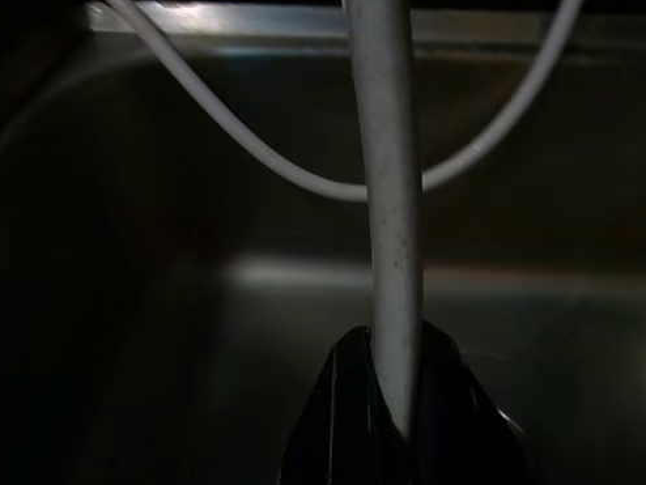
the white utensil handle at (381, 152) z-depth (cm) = 8.0
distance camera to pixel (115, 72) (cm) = 30.4
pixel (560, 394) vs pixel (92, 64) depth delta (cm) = 4.8
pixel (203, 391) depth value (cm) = 35.9
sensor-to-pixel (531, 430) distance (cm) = 34.0
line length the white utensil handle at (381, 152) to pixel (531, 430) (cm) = 32.2
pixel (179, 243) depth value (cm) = 38.0
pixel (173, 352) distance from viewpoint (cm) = 37.0
